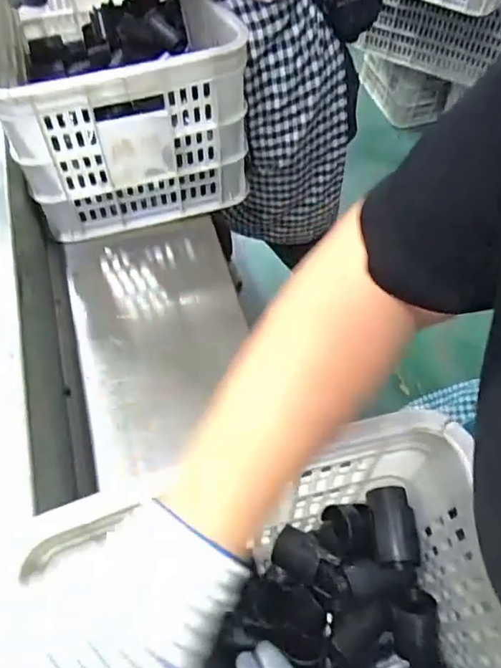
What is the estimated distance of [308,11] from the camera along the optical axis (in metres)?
0.768

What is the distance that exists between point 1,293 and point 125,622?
459mm

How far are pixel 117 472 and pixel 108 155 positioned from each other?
0.422 metres

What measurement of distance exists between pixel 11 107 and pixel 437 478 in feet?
2.010

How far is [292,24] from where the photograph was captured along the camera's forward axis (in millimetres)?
761

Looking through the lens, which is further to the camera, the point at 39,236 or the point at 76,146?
the point at 39,236

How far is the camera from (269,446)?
1.138ft

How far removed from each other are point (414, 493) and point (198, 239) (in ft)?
1.814

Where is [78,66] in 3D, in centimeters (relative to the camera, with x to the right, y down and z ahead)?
(-32.6, -50.8, 101.8)

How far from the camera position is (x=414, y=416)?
0.438 meters

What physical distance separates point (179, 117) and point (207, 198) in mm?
168

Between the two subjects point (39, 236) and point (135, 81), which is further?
point (39, 236)

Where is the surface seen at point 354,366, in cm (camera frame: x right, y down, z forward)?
(6.4, 2.0, 35.4)

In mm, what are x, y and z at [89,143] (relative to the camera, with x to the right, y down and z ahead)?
(-215, -255, 725)

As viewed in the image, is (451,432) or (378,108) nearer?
(451,432)

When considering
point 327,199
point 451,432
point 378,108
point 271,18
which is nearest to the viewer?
point 451,432

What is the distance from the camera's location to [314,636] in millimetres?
553

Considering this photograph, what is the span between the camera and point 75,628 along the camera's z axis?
0.880 ft

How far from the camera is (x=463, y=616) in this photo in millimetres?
473

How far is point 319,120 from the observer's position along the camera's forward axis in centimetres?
89.3

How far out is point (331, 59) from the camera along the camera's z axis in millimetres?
826

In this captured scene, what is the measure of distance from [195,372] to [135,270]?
0.890 ft

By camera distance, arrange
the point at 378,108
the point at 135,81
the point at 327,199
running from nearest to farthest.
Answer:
the point at 135,81 < the point at 327,199 < the point at 378,108
